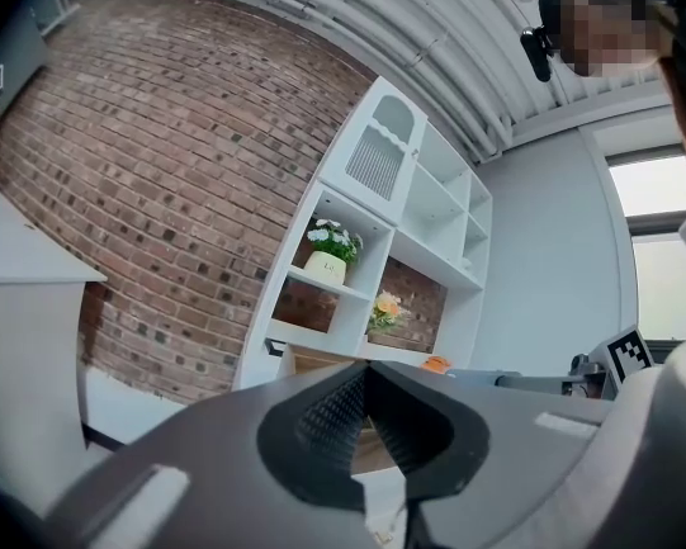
1. How much distance separates the camera from the spot at [225, 132]? Reply in plain English.
640 millimetres or so.
2. Figure out the depth difference between the spot at [256, 199] and the closer spot at [329, 188]
Reply in plain English.
202 millimetres more distance.
3. Which is at less depth: the spot at [430, 270] or the spot at [345, 306]? Reply in plain English.
Going with the spot at [345, 306].
4. I need the actual distance from the spot at [225, 132] to the spot at [345, 306], not the on-screen one. Reply in plain English.
I get 881 millimetres.
5. What's the as-the-crow-flies distance from the spot at [256, 199] to the spot at [329, 188]? Reply in plain English.
Approximately 373 millimetres.
6. How far back from the spot at [268, 308] is the spot at [400, 336] along the optical axis? Reply in plain English.
It's 586 millimetres deeper.
7. Say how far the spot at [268, 308] is from the spot at [400, 336]. Reply in plain English.
I'd say 819 millimetres.
